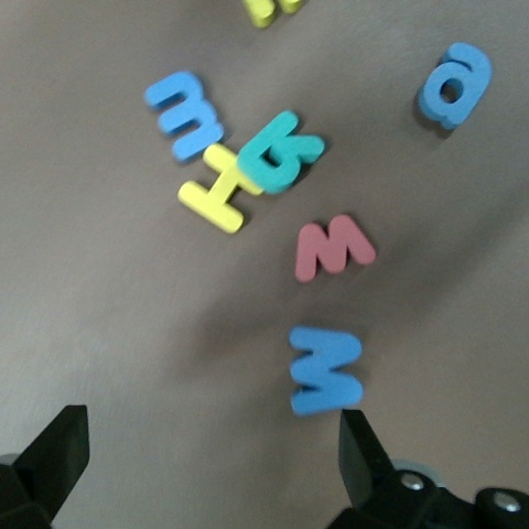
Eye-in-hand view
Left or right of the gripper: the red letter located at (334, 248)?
right
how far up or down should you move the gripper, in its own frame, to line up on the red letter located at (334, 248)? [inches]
up: 2.7in
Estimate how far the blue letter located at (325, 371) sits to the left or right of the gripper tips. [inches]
right: 1.9in
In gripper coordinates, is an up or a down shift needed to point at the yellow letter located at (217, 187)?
up
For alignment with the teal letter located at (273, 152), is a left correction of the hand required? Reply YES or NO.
NO
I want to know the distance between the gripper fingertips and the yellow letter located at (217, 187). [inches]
4.0in
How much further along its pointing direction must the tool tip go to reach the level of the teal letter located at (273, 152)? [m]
0.031m
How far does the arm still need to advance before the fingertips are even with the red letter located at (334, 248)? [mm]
30mm
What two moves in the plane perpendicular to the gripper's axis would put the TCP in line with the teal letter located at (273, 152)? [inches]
right: 1.0in; up: 4.4in
